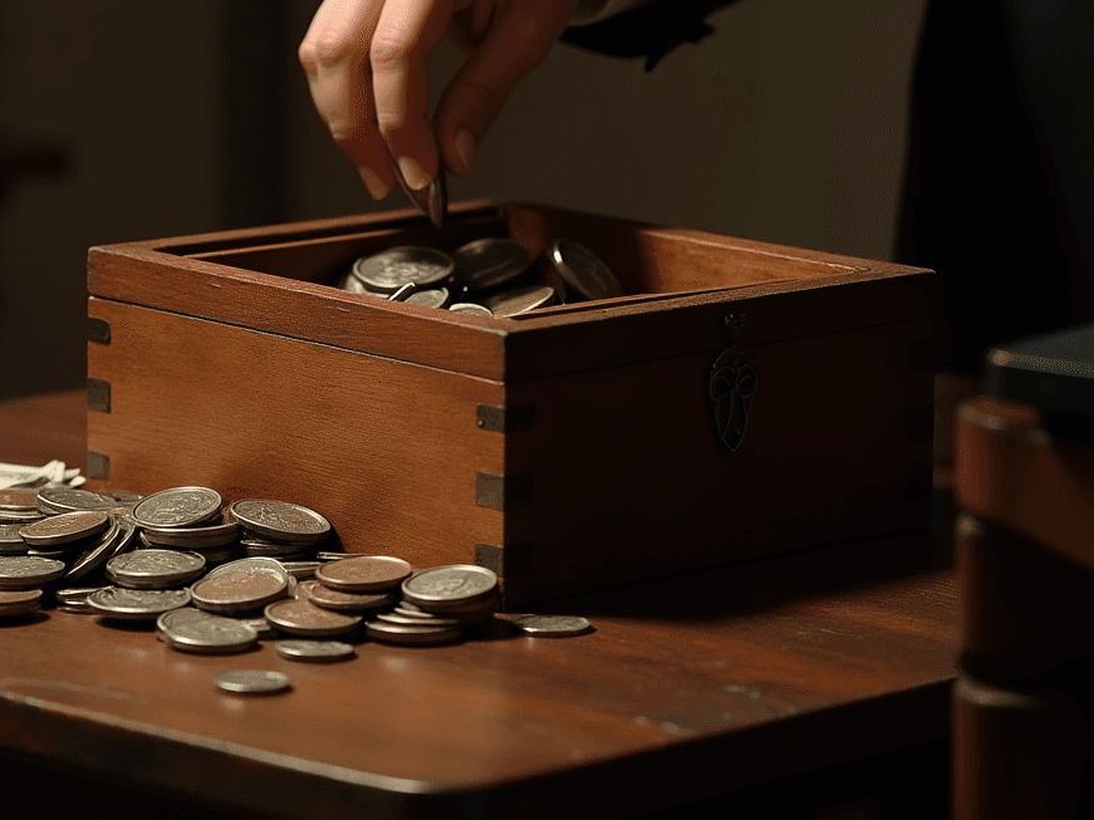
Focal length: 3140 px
real length of the metal clasp plate near (x=732, y=387) - 5.2 centimetres.
length estimate for the silver coin near (x=195, y=536) - 3.7 centimetres.
the open wooden box near (x=525, y=394) depth (from camera) - 108.2 centimetres.
